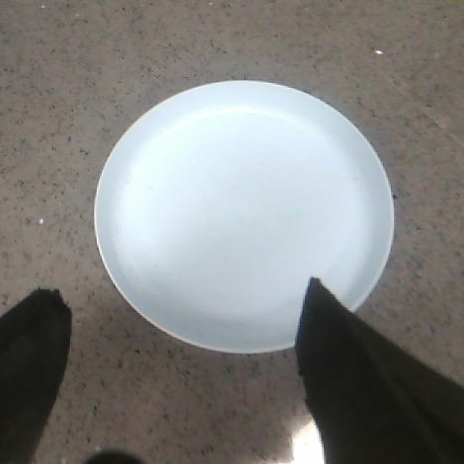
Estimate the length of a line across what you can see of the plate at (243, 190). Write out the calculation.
Real size ≈ 18.2 cm
Opposite edges: (116, 287), (368, 142)
Size in the image = √((368 − 116)² + (287 − 142)²) = 291 px
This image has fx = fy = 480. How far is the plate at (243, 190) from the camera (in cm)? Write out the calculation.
Depth = focal length × real size / size in the image = 480 × 18.2 / 291 = 30.0 cm
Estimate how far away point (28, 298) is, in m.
0.104
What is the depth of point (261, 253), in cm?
30.3
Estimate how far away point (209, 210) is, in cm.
31.6
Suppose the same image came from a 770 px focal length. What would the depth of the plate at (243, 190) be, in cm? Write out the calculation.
Depth = focal length × real size / size in the image = 770 × 18.2 / 291 = 48.2 cm
